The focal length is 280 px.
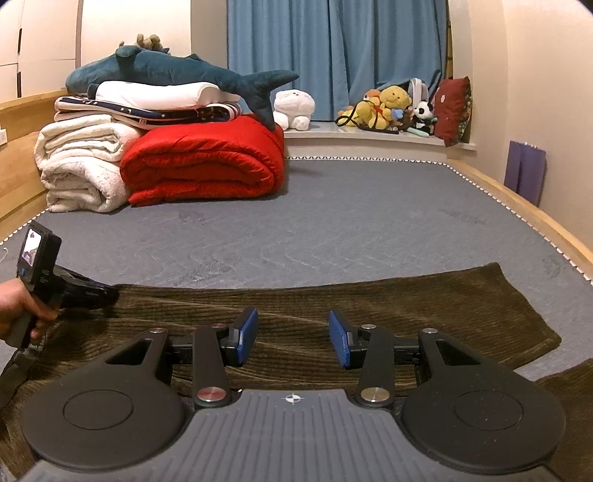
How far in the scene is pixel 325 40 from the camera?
1.515 m

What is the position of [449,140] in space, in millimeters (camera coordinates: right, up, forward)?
(785, 564, 1189)

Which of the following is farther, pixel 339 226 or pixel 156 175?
pixel 156 175

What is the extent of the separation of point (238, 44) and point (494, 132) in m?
1.754

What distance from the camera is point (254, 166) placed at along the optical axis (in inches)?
31.72

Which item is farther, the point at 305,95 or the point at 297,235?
the point at 305,95

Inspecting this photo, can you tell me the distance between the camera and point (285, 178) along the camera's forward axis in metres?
1.065

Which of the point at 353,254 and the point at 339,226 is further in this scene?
the point at 339,226

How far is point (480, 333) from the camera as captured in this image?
0.345 meters

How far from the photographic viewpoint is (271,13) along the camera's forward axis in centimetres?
142.6

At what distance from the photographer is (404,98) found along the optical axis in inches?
50.07

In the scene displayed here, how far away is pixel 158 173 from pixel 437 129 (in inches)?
53.48

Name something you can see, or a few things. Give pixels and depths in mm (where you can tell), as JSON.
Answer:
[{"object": "grey mattress", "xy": [334, 223], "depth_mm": 707}, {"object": "olive corduroy pants", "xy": [332, 303]}, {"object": "red comforter", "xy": [208, 163], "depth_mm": 807}]

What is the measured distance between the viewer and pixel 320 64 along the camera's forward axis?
160.7 cm

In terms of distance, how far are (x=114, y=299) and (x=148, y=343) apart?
1.388 ft

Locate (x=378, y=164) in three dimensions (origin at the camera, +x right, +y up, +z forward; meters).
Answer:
(0.390, 0.410, 1.238)

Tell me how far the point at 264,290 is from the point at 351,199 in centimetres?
49.8

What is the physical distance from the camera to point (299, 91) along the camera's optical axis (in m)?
1.282
